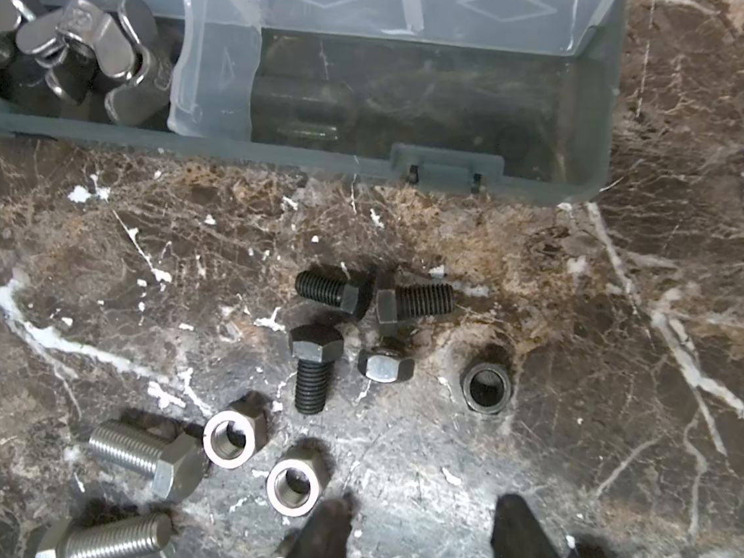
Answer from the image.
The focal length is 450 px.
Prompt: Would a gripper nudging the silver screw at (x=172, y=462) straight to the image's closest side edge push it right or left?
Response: left

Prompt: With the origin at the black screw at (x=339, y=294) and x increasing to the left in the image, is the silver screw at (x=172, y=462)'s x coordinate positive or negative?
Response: positive

